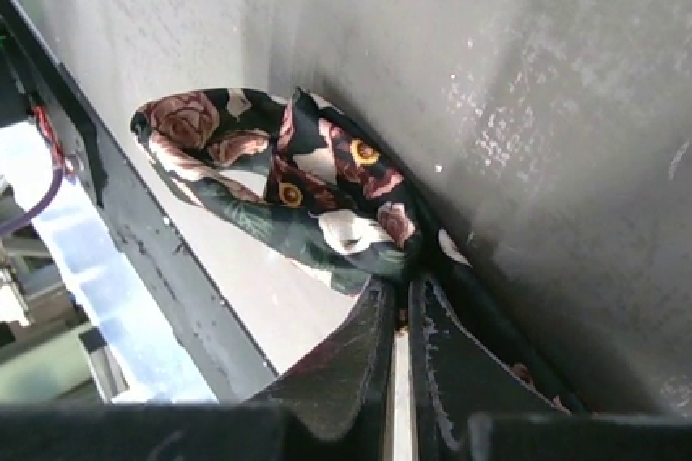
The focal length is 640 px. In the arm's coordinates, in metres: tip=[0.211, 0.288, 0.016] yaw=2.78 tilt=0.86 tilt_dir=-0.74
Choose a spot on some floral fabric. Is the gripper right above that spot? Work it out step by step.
Floral fabric: pixel (336, 208)
Where the gripper would land: (423, 272)
Offset right in the picture ≈ -0.015 m
Offset up in the picture ≈ 0.017 m
Picture right, in the arm's axes = (cos(yaw), sin(yaw)) = (cos(2.78), sin(2.78)) = (-0.935, 0.354)
Picture up, in the arm's axes = (-sin(yaw), cos(yaw)) = (-0.354, -0.935)
Move = offset right × picture right + offset up × picture up = -0.015 × (-0.935, 0.354) + 0.017 × (-0.354, -0.935) = (0.008, -0.021) m
New position = tip + move = (0.211, 0.288) + (0.008, -0.021) = (0.219, 0.267) m
Distance to move = √(0.008² + (-0.021)²) = 0.022 m
Lined up (within 0.02 m)? 0.022 ≥ 0.02, so no
